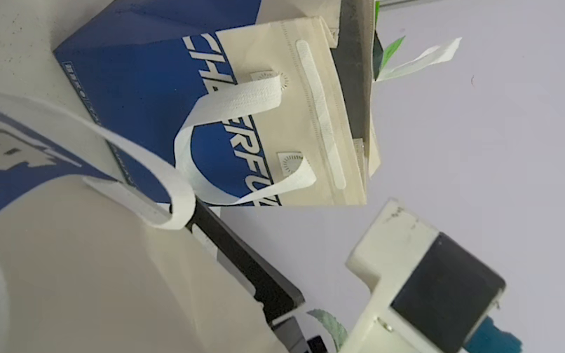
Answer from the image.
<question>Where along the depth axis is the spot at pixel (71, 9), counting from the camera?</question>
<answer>45.7 centimetres.</answer>
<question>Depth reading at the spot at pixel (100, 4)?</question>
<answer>49.8 centimetres.</answer>
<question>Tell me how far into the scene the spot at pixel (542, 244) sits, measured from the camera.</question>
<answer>69.0 centimetres.</answer>
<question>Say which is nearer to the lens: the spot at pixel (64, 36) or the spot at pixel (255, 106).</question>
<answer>The spot at pixel (255, 106).</answer>
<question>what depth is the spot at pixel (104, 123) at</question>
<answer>46.9 centimetres.</answer>
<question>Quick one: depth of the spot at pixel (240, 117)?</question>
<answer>38.4 centimetres.</answer>
